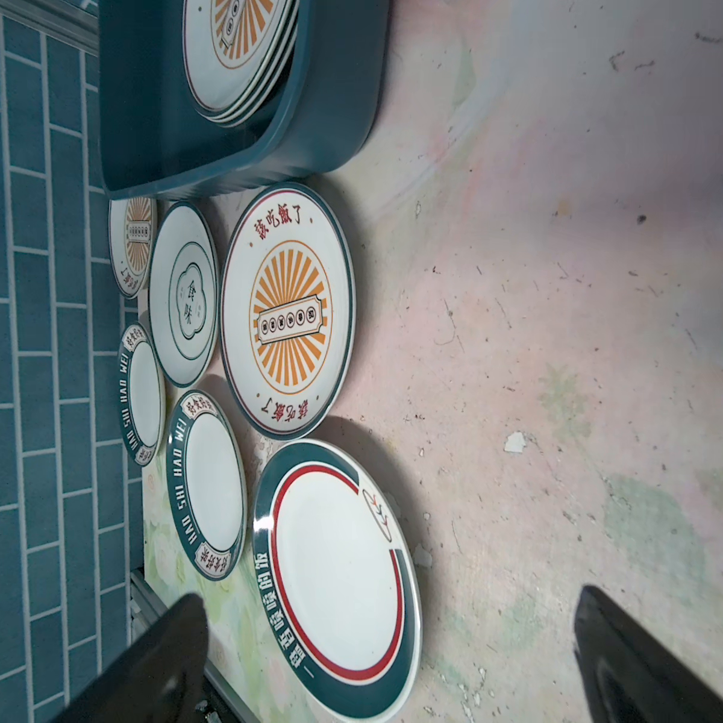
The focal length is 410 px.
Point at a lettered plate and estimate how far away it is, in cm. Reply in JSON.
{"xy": [139, 372], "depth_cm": 56.8}
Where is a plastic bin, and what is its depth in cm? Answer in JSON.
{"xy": [171, 156], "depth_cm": 43.0}
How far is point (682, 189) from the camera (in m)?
0.16
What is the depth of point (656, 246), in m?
0.16
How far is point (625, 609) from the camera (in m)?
0.18
